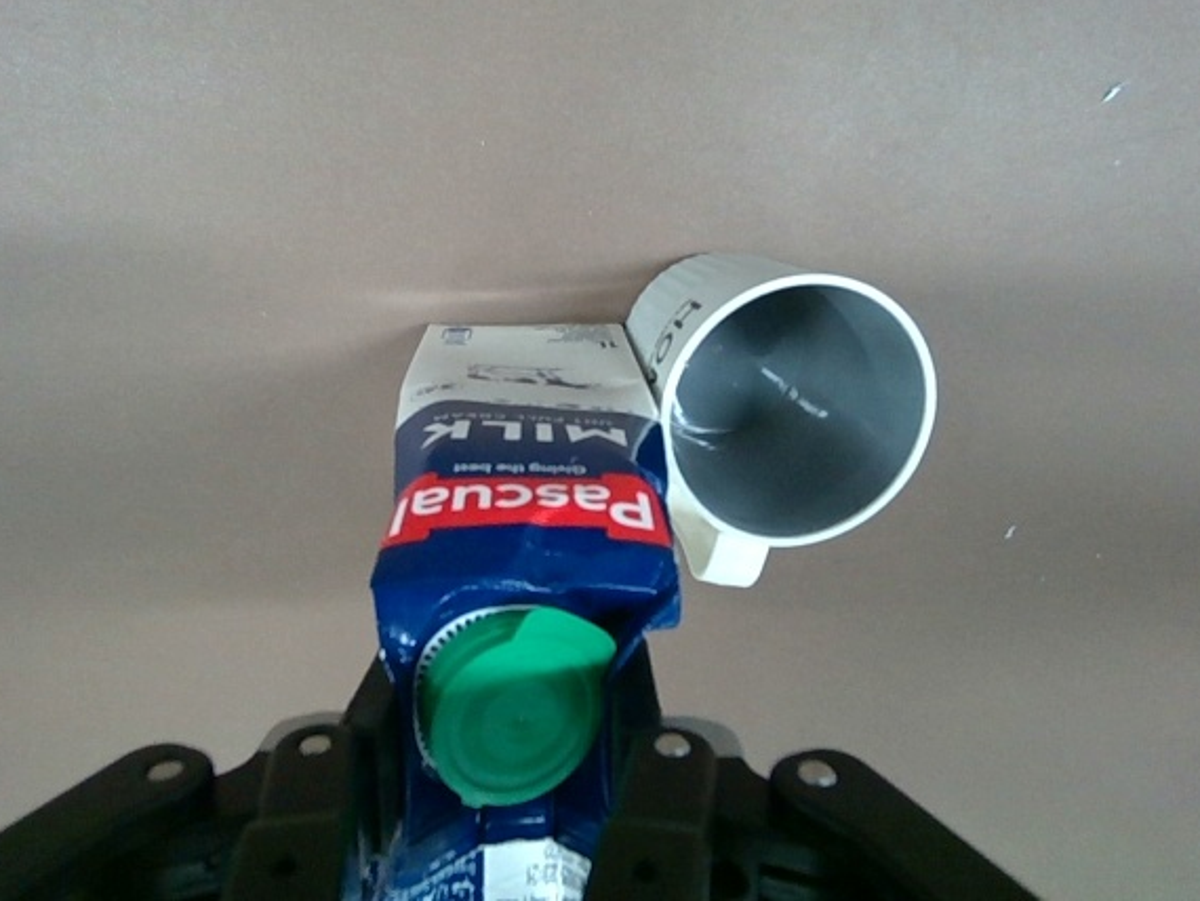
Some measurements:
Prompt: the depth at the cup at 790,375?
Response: I'd estimate 31.4 cm.

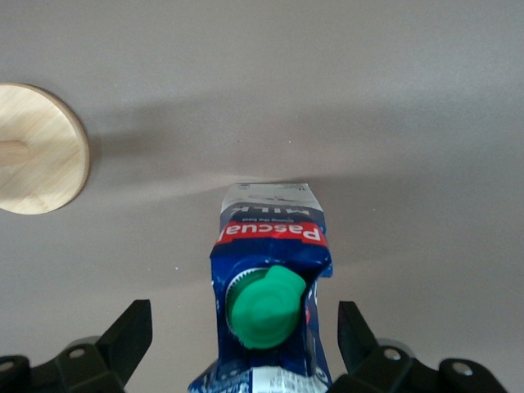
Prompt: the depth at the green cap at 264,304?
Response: I'd estimate 13.4 cm.

